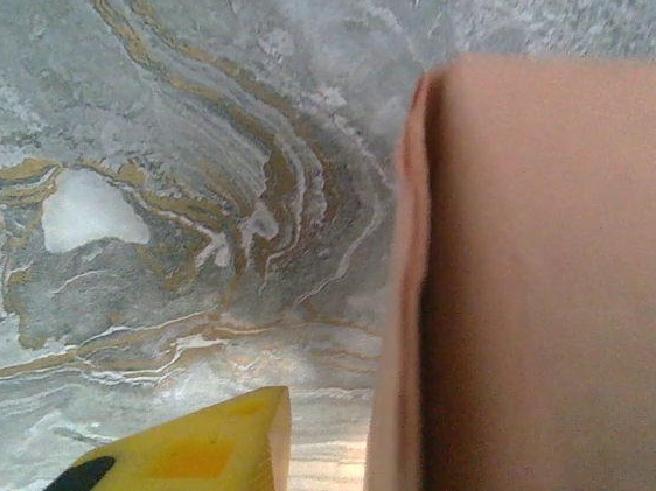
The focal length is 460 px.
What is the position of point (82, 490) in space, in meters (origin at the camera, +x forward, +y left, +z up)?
(0.057, 0.030, -0.030)

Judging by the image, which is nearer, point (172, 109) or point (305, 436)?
point (172, 109)

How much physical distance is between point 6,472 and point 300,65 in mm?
118

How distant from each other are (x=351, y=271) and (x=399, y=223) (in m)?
0.016

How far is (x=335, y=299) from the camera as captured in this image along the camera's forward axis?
0.366 ft

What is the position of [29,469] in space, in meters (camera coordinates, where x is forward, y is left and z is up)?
(0.111, 0.072, -0.054)

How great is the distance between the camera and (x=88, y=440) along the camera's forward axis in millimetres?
112

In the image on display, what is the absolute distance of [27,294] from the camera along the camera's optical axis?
100 mm

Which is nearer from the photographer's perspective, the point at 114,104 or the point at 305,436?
the point at 114,104

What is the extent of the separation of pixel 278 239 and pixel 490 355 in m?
0.055

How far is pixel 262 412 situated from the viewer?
7.7 centimetres

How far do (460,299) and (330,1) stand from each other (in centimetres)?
7.0

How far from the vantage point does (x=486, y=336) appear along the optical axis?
0.340 ft

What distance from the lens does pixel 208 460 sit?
72 millimetres

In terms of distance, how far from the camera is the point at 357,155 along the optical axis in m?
0.103

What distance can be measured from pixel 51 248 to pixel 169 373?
0.127 feet

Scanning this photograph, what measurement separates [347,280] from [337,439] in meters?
0.045

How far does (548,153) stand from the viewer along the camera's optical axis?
10.0cm

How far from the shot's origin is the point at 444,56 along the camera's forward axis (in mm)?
100

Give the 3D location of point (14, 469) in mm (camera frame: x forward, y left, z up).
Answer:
(111, 75, -54)
